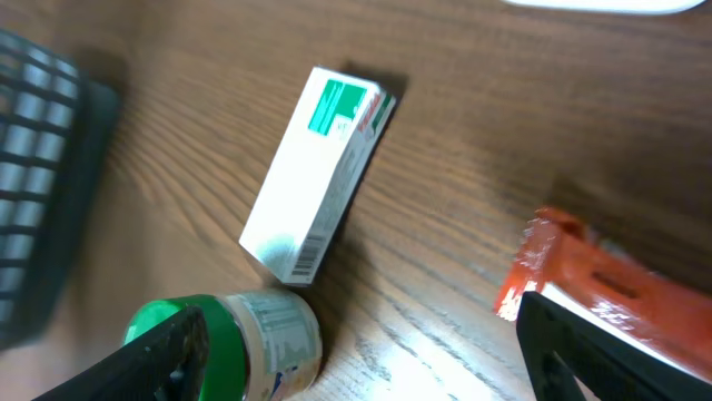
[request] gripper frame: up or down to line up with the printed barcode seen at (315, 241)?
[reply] Down.
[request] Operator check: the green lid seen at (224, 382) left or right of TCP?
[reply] Left.
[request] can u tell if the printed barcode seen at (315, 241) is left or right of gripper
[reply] Left.
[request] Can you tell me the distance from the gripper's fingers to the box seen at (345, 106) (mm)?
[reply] ~133 mm.
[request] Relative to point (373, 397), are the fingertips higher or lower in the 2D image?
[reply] Higher.
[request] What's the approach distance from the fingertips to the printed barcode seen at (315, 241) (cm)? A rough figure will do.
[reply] ~10 cm.
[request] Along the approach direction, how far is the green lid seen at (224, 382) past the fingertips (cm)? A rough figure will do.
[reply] ~3 cm.
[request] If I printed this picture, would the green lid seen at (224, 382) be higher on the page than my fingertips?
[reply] No.
